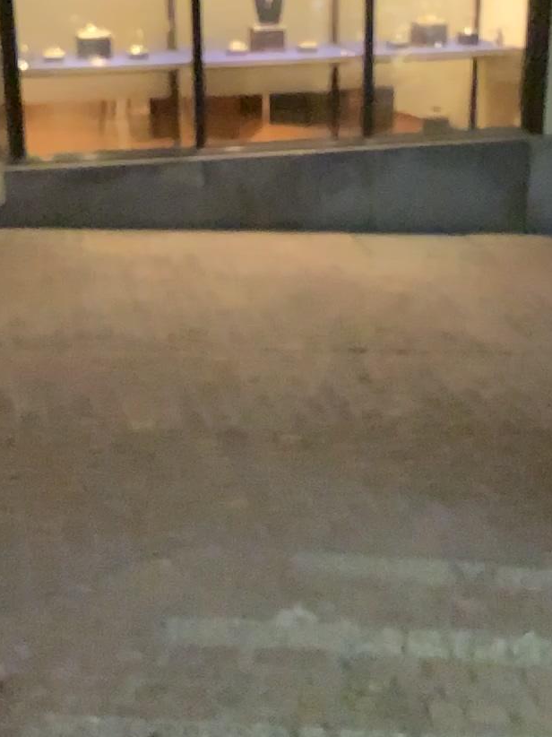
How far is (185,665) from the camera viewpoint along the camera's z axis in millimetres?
3452

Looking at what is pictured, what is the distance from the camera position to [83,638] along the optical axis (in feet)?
11.8

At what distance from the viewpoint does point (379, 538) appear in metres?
4.45

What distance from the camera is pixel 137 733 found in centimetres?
309

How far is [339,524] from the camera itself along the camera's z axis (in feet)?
14.9
